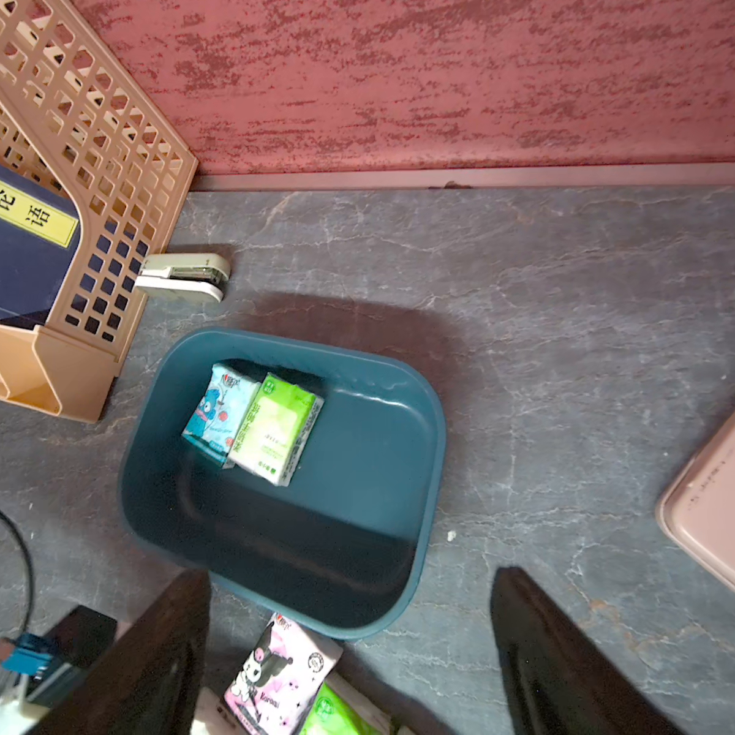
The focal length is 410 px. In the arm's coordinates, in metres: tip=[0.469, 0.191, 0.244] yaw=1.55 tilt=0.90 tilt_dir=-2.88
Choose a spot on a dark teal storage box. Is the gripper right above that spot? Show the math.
Dark teal storage box: at (317, 547)
Going straight down, the gripper lands at: (451, 561)
Error right in the image ≈ -0.101 m
Error up in the image ≈ 0.008 m
Image right, in the arm's axes = (cos(yaw), sin(yaw)) = (cos(1.55), sin(1.55)) = (0.021, 1.000)
Image up, in the arm's axes = (-sin(yaw), cos(yaw)) = (-1.000, 0.021)
Move = error right × image right + error up × image up = -0.101 × (0.021, 1.000) + 0.008 × (-1.000, 0.021) = (-0.010, -0.101) m
New position = tip + move = (0.469, 0.191) + (-0.010, -0.101) = (0.459, 0.090) m
Length of the move = √((-0.010)² + (-0.101)²) = 0.101 m
Lined up (within 0.02 m)? 0.101 ≥ 0.02, so no
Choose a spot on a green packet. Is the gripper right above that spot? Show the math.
Green packet: at (285, 409)
Going straight down, the gripper lands at: (451, 561)
Error right in the image ≈ -0.120 m
Error up in the image ≈ 0.104 m
Image right, in the arm's axes = (cos(yaw), sin(yaw)) = (cos(1.55), sin(1.55)) = (0.021, 1.000)
Image up, in the arm's axes = (-sin(yaw), cos(yaw)) = (-1.000, 0.021)
Move = error right × image right + error up × image up = -0.120 × (0.021, 1.000) + 0.104 × (-1.000, 0.021) = (-0.107, -0.118) m
New position = tip + move = (0.469, 0.191) + (-0.107, -0.118) = (0.362, 0.073) m
Length of the move = √((-0.107)² + (-0.118)²) = 0.159 m
Lined up (within 0.02 m)? 0.159 ≥ 0.02, so no
